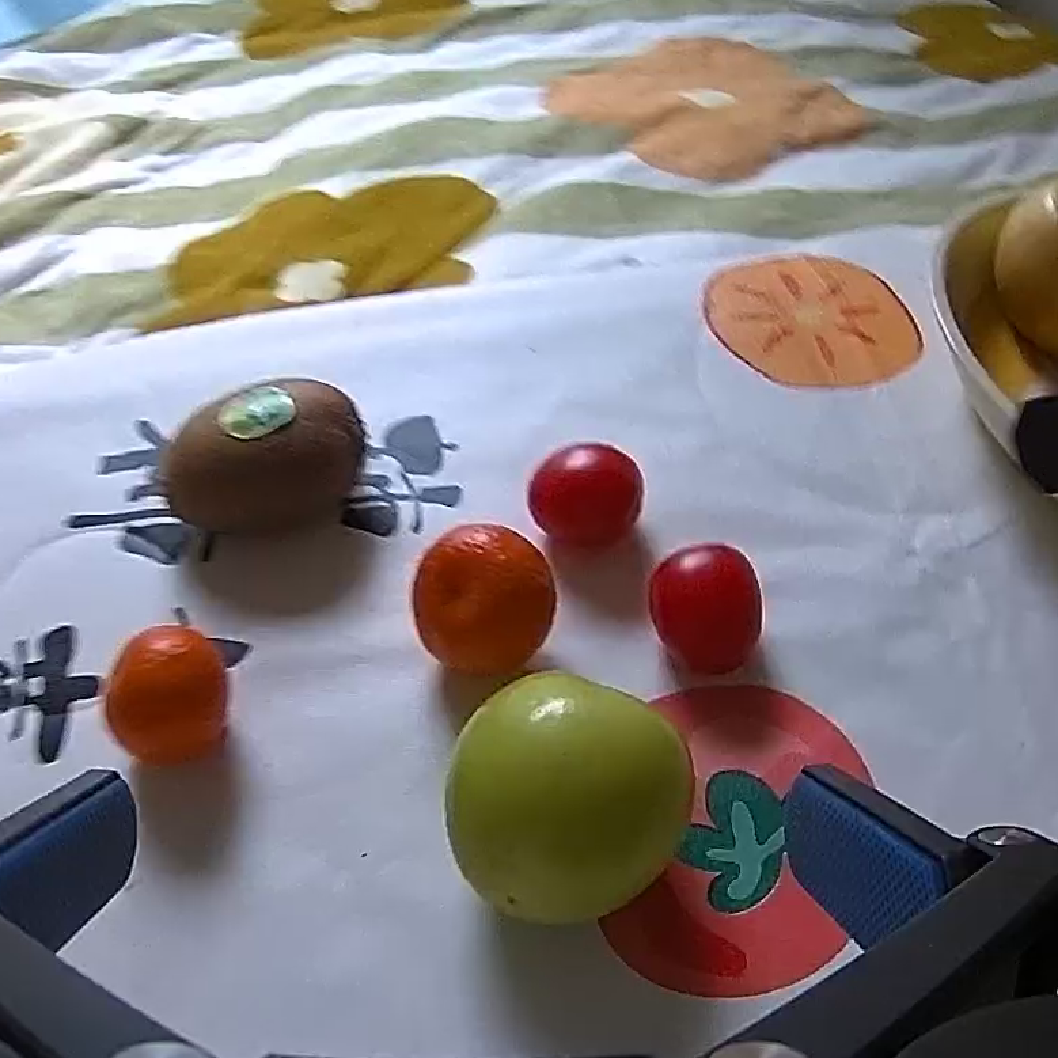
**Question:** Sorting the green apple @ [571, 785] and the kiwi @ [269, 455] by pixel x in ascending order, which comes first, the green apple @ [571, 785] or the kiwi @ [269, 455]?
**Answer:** the kiwi

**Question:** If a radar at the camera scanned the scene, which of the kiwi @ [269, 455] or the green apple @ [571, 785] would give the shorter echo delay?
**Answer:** the green apple

